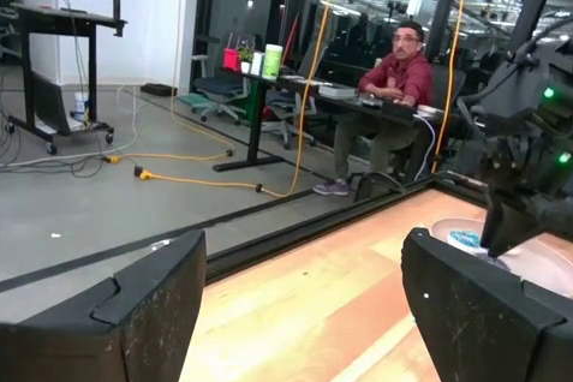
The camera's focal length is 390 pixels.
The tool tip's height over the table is 19.2 cm.
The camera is 25.1 cm above the table.
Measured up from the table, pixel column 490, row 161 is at 15.2 cm.
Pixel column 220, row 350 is 0.0 cm above the table.
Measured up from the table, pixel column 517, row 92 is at 22.7 cm.
